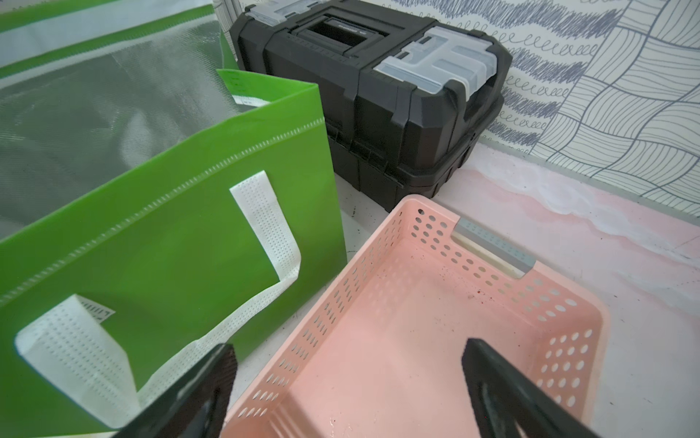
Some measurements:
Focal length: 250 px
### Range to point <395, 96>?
~25.6 cm

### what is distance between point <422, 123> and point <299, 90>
~13.4 cm

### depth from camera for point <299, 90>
~15.7 cm

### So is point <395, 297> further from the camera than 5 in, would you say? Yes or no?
Yes

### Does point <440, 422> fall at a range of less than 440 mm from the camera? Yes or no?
Yes

